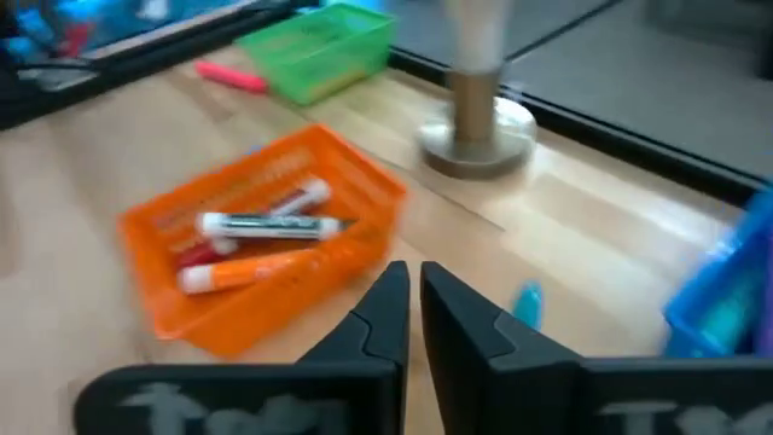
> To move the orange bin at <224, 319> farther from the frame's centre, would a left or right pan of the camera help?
right
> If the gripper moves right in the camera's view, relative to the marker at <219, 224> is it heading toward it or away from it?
away from it
